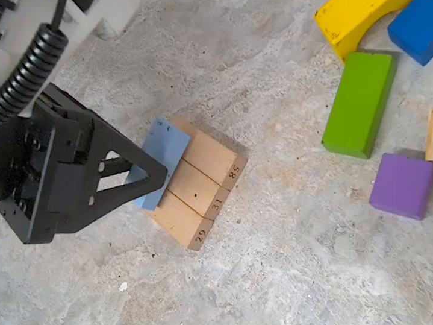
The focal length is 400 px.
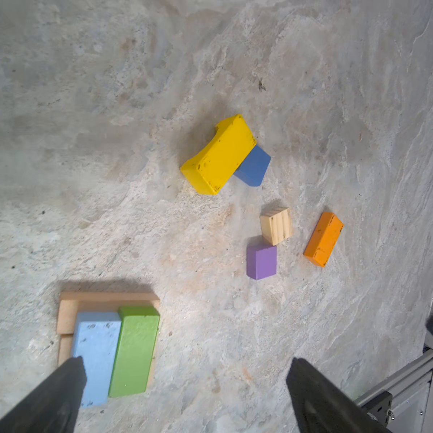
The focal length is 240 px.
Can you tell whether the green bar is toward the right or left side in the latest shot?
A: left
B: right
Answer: A
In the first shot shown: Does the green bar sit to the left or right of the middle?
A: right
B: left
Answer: A
